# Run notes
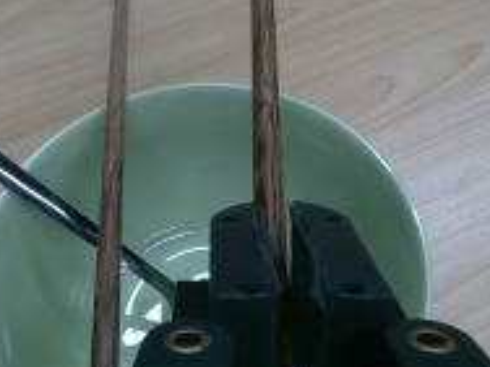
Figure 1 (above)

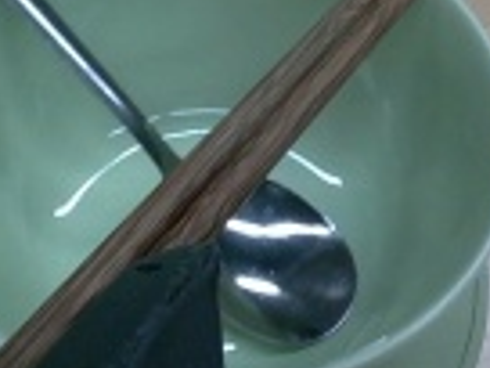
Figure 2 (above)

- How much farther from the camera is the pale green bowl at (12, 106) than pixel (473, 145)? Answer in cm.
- around 2.8 cm
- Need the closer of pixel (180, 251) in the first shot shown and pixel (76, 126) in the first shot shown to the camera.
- pixel (76, 126) in the first shot shown
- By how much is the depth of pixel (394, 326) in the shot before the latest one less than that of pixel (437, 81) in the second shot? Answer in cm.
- 10.3 cm
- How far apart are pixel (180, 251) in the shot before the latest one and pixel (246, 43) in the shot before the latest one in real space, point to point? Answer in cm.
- around 12.9 cm
